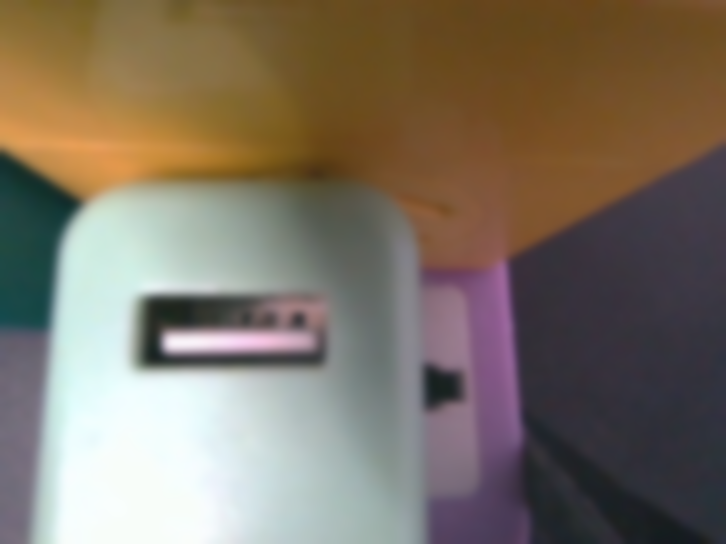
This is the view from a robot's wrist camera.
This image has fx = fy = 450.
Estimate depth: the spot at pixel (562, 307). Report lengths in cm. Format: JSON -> {"answer_cm": 10.5}
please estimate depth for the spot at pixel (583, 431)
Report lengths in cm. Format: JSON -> {"answer_cm": 10.0}
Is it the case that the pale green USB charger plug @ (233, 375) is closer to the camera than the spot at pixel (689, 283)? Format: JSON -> {"answer": true}
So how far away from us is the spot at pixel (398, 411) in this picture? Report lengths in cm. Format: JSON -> {"answer_cm": 4.3}
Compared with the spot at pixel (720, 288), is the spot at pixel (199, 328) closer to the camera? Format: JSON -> {"answer": true}
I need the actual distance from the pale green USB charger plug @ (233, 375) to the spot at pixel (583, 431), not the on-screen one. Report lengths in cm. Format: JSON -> {"answer_cm": 8.9}
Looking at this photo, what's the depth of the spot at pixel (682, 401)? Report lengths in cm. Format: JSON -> {"answer_cm": 10.1}
